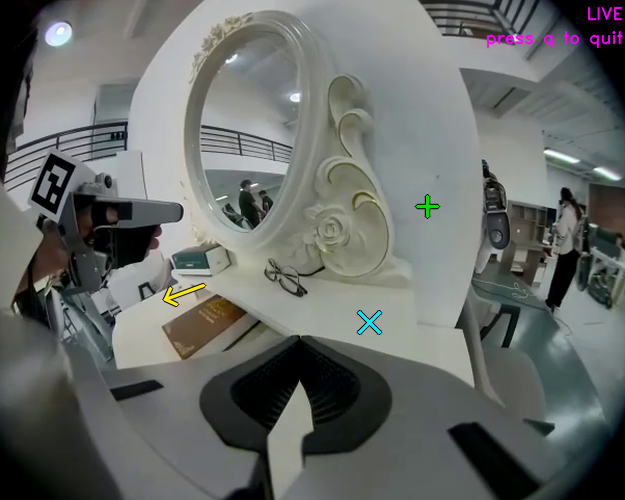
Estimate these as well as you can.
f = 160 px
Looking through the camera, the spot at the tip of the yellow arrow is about 44.8 cm away.
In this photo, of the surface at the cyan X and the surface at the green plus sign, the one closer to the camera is the surface at the cyan X.
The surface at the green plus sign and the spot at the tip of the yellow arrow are 82.0 cm apart.
